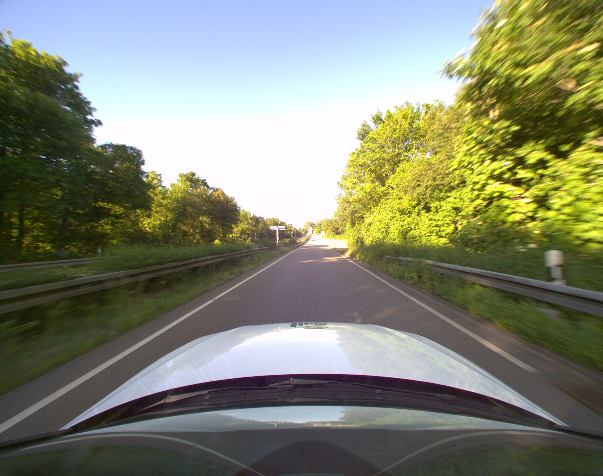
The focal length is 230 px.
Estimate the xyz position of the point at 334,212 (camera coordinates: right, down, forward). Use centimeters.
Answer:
(430, -357, 3418)

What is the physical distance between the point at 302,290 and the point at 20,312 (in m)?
5.38

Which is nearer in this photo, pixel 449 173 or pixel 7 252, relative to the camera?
pixel 449 173

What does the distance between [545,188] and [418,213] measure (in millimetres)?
7749

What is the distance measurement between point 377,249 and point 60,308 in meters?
11.3

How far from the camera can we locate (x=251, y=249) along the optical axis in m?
14.7

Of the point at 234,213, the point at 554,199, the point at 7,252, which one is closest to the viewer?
the point at 554,199

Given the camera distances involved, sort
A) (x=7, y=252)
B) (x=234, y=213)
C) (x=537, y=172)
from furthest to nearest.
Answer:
(x=234, y=213)
(x=7, y=252)
(x=537, y=172)

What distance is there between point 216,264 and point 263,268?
117 inches

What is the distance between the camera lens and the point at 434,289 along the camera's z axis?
5.79 meters

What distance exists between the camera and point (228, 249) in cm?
1102

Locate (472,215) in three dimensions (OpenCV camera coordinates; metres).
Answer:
(6.65, -0.85, 8.99)

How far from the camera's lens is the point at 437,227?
11.3 metres

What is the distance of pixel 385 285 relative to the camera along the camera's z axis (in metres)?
7.38

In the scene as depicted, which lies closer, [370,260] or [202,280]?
[202,280]

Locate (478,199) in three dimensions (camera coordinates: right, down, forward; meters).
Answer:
(5.54, -1.18, 7.24)

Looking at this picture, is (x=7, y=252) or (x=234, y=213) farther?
(x=234, y=213)

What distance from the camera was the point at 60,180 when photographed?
10.8 metres

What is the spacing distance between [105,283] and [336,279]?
21.5 feet

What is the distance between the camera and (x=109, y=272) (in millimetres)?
4718

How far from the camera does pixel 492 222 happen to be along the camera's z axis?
6621 mm

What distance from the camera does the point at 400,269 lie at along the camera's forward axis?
8.34 meters

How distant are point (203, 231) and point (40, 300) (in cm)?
3231
